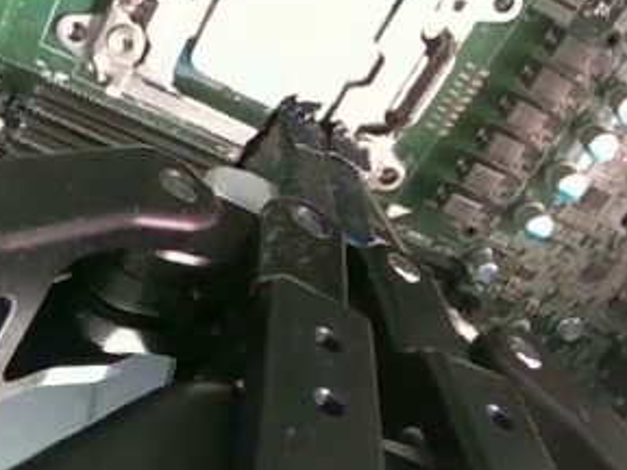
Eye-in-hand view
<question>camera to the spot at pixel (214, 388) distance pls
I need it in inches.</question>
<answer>About 3.4 in.</answer>
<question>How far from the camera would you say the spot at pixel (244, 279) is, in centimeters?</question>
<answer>About 10.9 cm.</answer>
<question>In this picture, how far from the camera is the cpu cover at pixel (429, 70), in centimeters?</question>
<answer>Around 22.5 cm.</answer>
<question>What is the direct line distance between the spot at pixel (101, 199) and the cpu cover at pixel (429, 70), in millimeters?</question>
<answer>That's roughly 143 mm.</answer>
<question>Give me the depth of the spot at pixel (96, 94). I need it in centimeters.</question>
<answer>About 22.6 cm.</answer>
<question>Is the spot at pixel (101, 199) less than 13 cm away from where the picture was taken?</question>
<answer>yes</answer>
